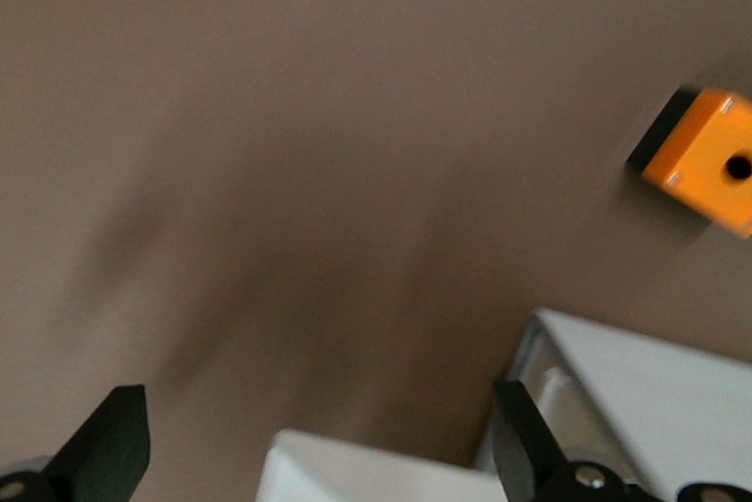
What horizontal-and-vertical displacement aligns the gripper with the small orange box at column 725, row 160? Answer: Correction is 263 millimeters right and 46 millimeters up.
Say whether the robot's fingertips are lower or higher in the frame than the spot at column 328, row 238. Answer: The robot's fingertips are lower in the frame.
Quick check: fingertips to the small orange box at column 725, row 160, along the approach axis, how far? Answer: That'd be 238 millimeters.
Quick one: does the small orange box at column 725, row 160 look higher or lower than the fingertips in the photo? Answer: The small orange box at column 725, row 160 is higher in the photo.
